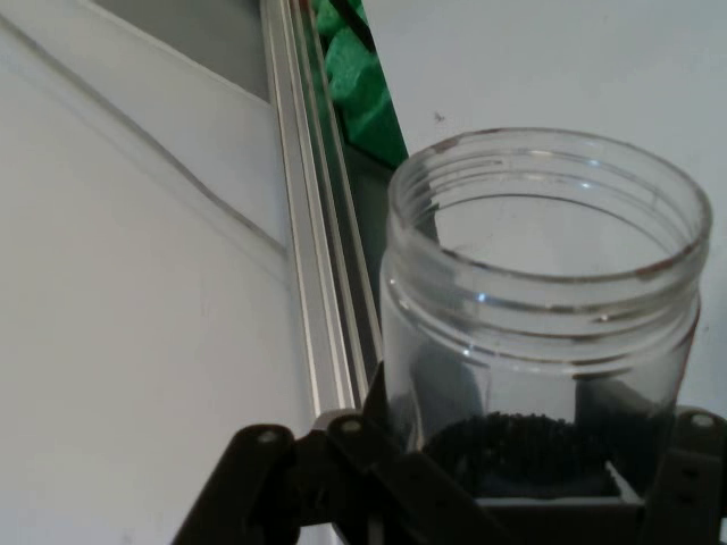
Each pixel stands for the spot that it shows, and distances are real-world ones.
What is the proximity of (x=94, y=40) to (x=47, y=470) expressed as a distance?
1.547 feet

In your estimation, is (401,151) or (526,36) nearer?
(526,36)

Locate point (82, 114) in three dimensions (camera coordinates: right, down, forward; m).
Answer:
(-0.265, -0.149, 0.652)

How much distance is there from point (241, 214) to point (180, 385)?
231 millimetres

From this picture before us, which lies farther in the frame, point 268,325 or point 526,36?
point 268,325

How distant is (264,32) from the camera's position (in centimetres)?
96.9

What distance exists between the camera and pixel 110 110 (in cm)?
67.9

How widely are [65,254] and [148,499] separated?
20.5 centimetres

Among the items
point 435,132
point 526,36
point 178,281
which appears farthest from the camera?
point 178,281

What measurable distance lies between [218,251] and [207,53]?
321 millimetres

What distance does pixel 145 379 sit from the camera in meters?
0.529

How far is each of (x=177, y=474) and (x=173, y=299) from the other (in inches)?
6.25

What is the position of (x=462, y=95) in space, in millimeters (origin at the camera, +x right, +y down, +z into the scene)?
(79, -141, 549)

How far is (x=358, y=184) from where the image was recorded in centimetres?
83.5

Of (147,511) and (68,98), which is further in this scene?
(68,98)

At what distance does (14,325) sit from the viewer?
484 millimetres

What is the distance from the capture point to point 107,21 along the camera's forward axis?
0.758 m

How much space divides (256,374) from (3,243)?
224 millimetres

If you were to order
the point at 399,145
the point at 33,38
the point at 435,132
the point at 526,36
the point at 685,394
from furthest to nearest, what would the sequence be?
the point at 399,145 → the point at 33,38 → the point at 435,132 → the point at 526,36 → the point at 685,394

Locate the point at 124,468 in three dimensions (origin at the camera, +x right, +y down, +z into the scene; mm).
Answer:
(-165, 135, 476)

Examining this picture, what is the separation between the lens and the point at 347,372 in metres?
0.557

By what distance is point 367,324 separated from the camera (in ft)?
1.984

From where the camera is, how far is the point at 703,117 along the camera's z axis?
14.83 inches
